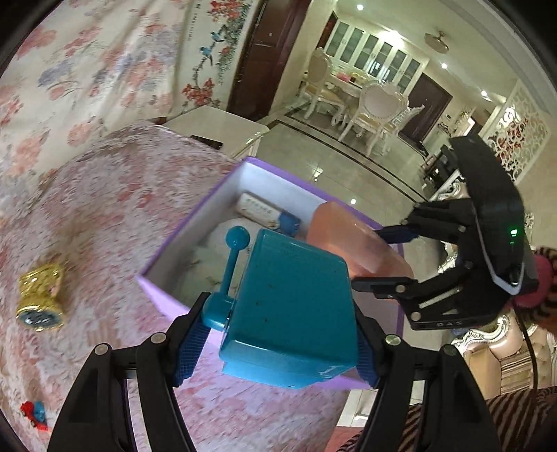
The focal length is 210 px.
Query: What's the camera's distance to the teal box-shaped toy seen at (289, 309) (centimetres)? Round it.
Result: About 8 cm
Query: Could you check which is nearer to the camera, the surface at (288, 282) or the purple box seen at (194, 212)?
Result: The surface at (288, 282)
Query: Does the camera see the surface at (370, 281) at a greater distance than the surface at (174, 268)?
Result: No
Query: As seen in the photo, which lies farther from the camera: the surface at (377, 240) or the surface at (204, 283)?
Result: The surface at (204, 283)
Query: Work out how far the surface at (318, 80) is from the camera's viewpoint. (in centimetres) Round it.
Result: About 204 cm
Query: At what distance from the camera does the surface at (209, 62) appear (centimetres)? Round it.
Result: About 85 cm
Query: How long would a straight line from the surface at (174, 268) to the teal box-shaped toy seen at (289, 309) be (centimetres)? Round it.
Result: About 21 cm
